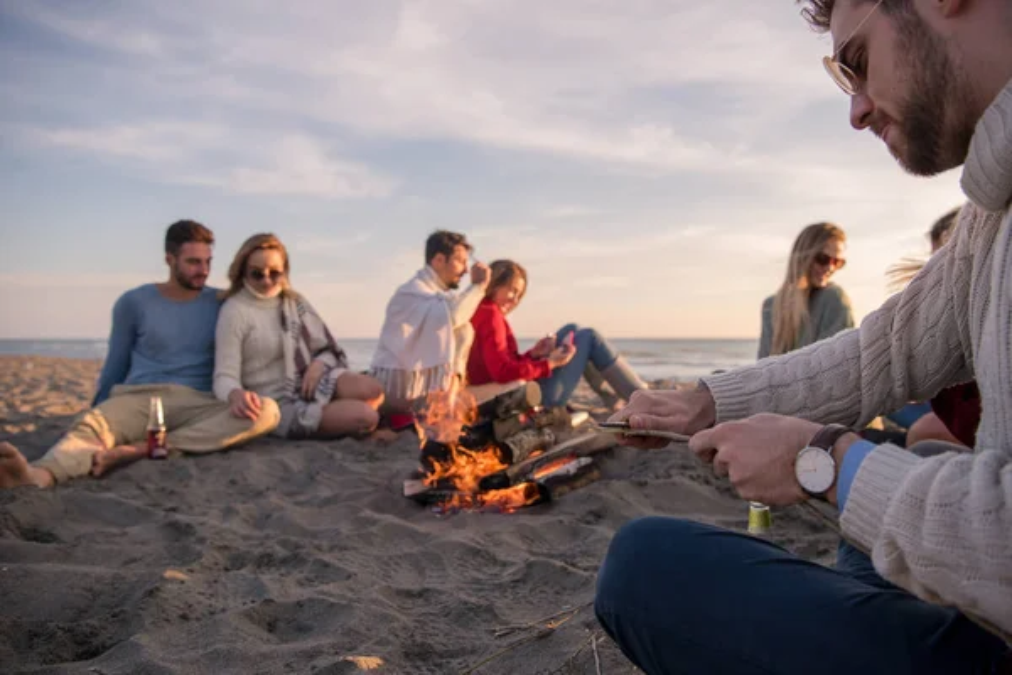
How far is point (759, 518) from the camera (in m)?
3.023
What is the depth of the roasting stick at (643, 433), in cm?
205.7
